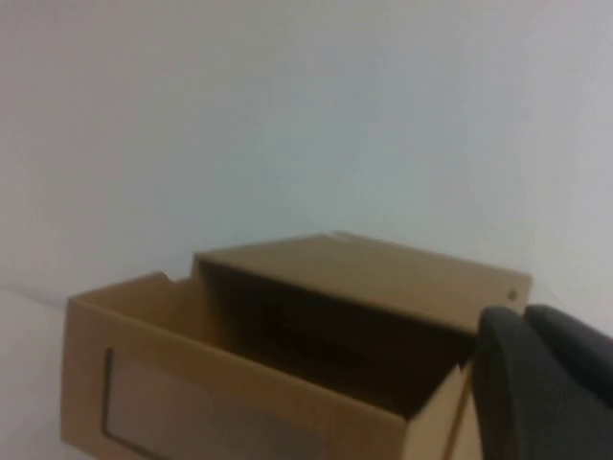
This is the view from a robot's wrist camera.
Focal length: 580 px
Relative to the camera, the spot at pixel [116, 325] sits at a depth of 41.8 centimeters.
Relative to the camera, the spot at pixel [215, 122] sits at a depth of 79.5 centimeters.
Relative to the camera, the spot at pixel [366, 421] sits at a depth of 32.7 centimeters.
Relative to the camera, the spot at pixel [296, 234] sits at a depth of 78.7 centimeters.
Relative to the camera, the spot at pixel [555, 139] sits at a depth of 67.3 centimeters.
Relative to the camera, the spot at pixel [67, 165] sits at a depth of 86.9 centimeters.
